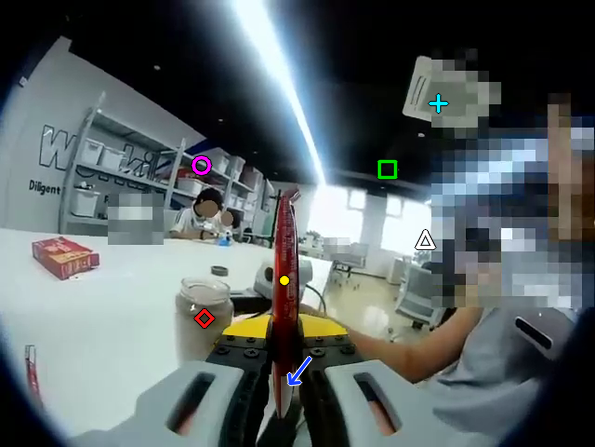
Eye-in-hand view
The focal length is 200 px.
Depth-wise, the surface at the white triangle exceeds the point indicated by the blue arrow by 4.3 meters.
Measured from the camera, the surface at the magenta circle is 2.9 meters away.
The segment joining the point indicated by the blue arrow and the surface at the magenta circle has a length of 3.4 meters.
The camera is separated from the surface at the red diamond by 0.2 meters.
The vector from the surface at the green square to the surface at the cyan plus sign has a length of 2.5 meters.
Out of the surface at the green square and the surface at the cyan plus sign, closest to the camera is the surface at the cyan plus sign.
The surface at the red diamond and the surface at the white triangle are 5.6 meters apart.
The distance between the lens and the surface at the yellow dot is 0.1 meters.
